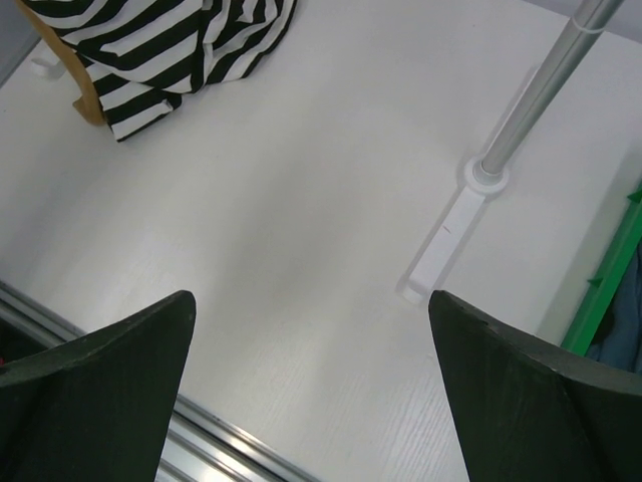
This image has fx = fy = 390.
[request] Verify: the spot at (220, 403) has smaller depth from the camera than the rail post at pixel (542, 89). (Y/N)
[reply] N
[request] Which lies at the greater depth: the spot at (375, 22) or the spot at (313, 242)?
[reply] spot at (375, 22)
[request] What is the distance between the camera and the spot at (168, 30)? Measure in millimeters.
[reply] 478
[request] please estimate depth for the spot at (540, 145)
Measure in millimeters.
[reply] 518
